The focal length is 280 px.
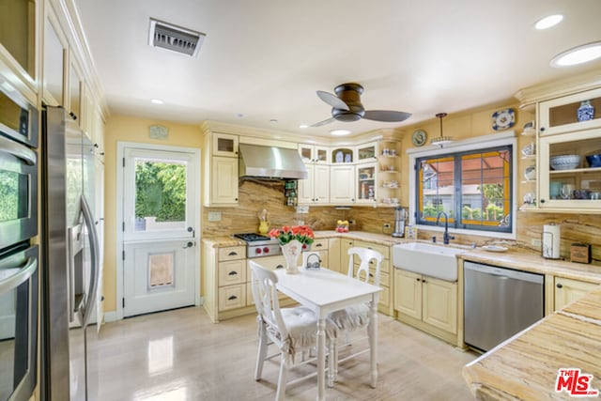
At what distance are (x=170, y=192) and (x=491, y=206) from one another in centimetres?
402

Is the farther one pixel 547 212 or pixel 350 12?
pixel 547 212

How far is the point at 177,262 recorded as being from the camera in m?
3.86

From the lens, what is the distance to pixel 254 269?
85.6 inches

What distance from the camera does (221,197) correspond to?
3818mm

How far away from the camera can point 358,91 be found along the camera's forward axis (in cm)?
254

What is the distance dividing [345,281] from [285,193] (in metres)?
2.43

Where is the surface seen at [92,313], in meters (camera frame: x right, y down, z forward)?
(-1.12, 0.60, 1.52)

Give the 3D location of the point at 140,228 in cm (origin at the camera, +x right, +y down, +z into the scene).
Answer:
(-207, 36, 365)

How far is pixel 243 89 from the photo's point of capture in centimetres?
264

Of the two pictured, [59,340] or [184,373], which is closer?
[59,340]

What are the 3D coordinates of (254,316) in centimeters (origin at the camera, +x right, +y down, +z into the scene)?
(-58, 149, 363)

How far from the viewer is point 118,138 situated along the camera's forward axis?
3.50 metres

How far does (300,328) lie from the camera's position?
2.07 m

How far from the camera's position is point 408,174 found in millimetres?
4094

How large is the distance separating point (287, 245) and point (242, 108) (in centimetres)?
167

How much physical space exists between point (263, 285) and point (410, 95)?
7.35ft

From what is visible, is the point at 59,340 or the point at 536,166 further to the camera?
the point at 536,166

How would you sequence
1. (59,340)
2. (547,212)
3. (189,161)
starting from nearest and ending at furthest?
(59,340) < (547,212) < (189,161)

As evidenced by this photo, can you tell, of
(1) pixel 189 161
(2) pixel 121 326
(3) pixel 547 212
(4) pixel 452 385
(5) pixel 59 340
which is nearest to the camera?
(5) pixel 59 340

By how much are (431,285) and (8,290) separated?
3.31 meters

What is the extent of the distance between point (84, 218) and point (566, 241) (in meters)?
3.80

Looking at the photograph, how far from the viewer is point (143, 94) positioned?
277 cm
